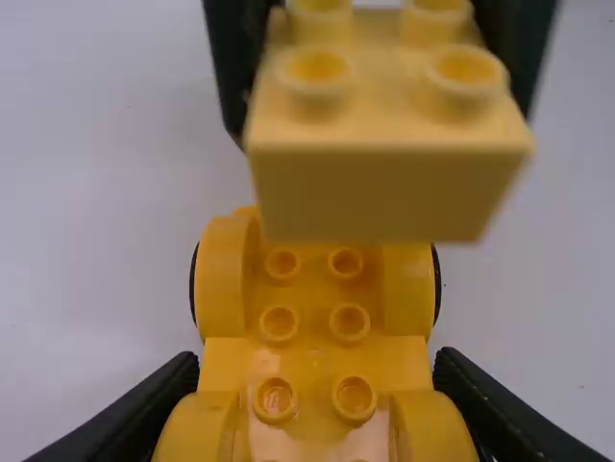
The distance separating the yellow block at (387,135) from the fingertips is 69 millimetres.
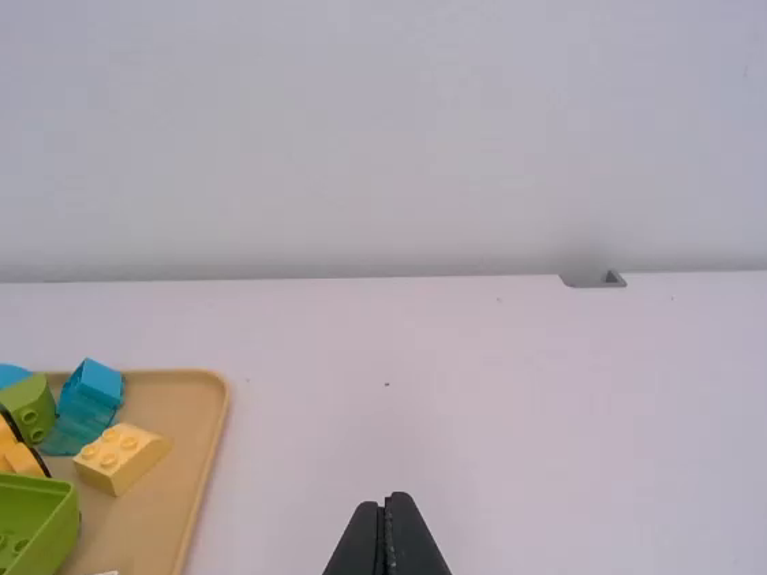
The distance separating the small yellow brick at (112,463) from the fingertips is 279 millimetres.
